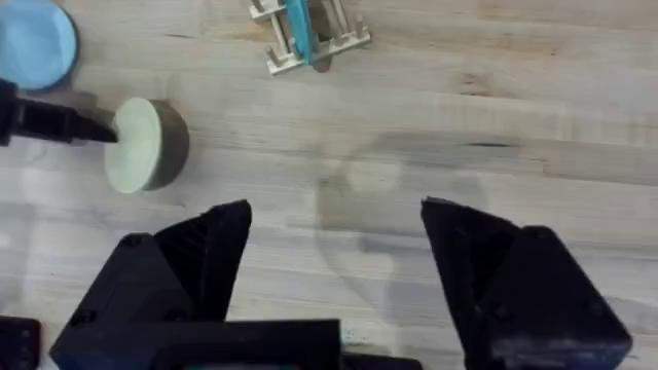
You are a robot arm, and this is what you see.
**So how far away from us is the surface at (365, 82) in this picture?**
I'd say 0.459 m.

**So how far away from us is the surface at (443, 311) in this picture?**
I'd say 0.468 m.

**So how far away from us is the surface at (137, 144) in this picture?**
I'd say 0.457 m.

